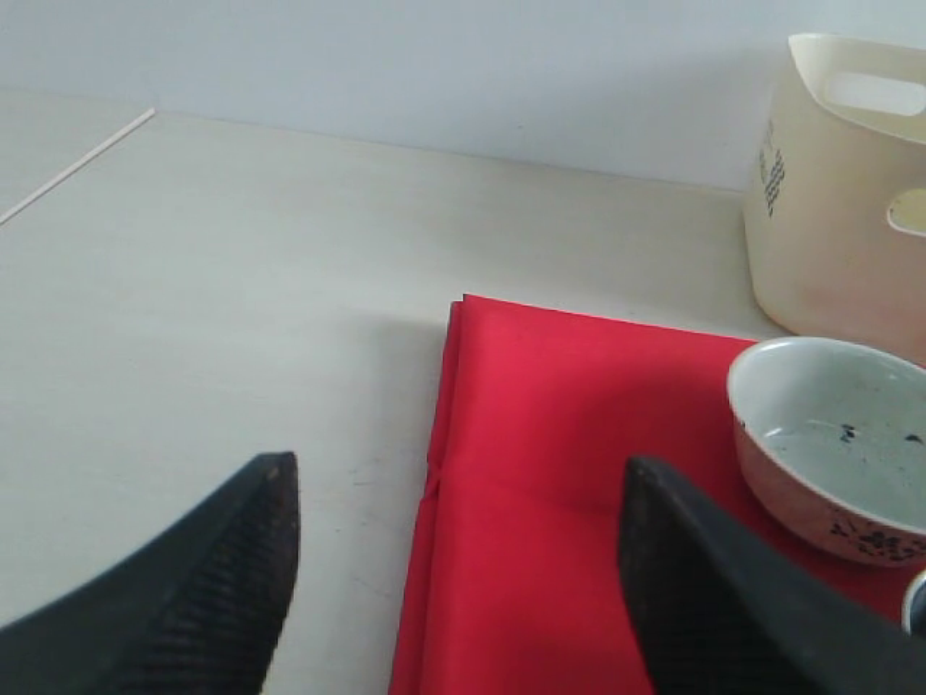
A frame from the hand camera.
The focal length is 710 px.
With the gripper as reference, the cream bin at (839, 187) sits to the right.
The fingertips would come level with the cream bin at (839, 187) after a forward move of thirty centimetres.
